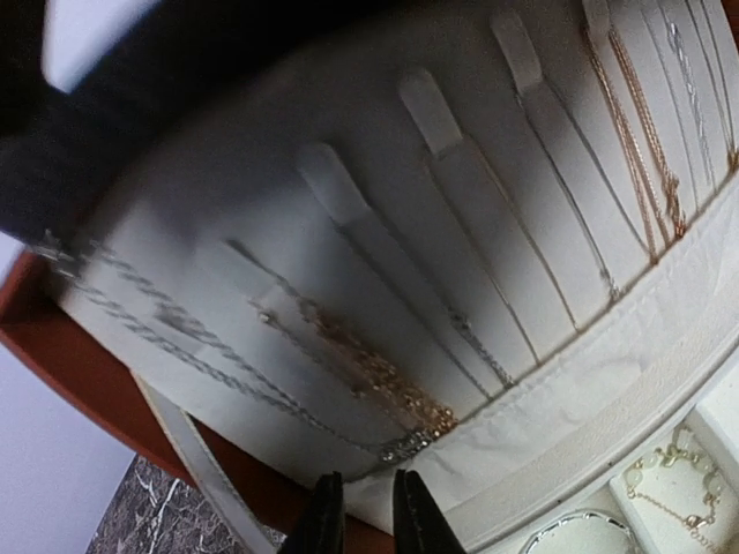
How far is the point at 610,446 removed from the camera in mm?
116

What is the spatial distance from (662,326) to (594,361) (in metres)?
0.030

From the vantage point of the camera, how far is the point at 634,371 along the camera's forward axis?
111mm

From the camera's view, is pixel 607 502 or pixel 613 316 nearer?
pixel 613 316

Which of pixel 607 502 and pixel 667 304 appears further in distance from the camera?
pixel 607 502

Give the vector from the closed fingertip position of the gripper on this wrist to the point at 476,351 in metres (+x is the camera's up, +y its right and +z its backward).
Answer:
(0.035, 0.028, -0.006)

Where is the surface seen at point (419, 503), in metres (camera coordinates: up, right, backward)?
(-0.048, 0.013, -0.074)

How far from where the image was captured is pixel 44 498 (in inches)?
12.95

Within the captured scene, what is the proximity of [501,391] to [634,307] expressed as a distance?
5.0cm

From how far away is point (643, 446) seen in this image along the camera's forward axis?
114mm

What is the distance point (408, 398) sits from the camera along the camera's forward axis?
3.99 inches

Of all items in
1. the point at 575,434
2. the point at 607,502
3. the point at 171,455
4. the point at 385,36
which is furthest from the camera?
the point at 607,502

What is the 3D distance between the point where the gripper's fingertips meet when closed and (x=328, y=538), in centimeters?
3.1

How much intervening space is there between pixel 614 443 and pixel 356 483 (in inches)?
3.72

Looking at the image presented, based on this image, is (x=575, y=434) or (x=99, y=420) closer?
(x=99, y=420)

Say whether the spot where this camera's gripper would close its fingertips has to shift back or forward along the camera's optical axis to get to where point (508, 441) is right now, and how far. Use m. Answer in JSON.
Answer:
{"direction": "forward", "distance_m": 0.024}

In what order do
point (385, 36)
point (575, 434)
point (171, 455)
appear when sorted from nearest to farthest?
1. point (385, 36)
2. point (171, 455)
3. point (575, 434)

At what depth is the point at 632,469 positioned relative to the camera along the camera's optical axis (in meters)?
0.147

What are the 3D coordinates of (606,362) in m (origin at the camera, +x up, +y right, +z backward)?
(-0.027, 0.079, -0.108)

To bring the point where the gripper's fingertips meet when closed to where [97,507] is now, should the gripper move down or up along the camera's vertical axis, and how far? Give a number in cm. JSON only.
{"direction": "down", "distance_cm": 24.5}

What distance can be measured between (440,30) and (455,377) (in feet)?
0.272

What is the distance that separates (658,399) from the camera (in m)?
0.111

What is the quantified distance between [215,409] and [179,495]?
0.999 feet

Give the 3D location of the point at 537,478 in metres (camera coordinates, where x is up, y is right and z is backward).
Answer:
(-0.073, 0.065, -0.122)

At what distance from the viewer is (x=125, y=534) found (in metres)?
0.317

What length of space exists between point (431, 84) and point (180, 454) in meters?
0.102

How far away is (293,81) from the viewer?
0.063 metres
